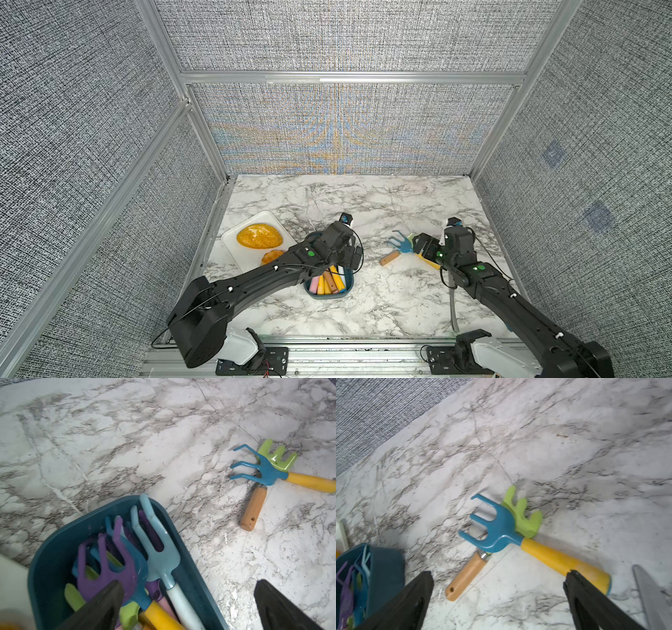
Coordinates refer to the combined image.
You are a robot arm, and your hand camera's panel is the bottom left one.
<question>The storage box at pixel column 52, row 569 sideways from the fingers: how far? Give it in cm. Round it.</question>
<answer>16 to the left</answer>
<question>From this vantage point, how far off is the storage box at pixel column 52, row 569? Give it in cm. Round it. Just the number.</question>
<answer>17</answer>
